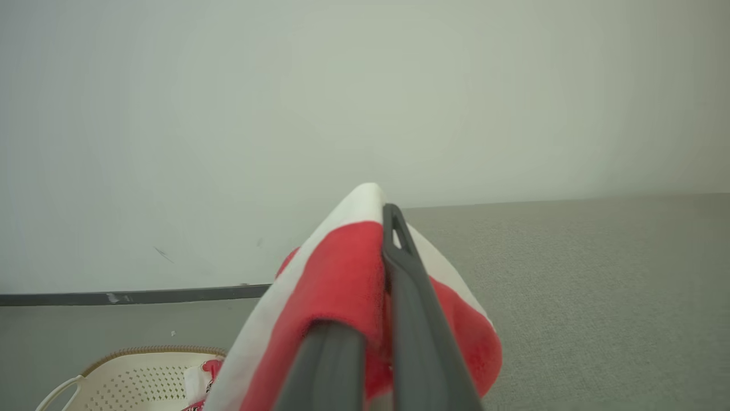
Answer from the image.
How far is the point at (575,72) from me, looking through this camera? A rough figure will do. 21 in.
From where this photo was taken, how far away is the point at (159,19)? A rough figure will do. 19 in.
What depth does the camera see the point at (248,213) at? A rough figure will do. 27 in.
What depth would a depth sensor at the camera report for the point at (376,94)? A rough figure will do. 22 in.
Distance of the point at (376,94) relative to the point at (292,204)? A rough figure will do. 13 in.
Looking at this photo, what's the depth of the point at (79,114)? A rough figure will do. 22 in.
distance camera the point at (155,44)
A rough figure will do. 20 in.
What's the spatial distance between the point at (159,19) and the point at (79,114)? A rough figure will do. 12 in.
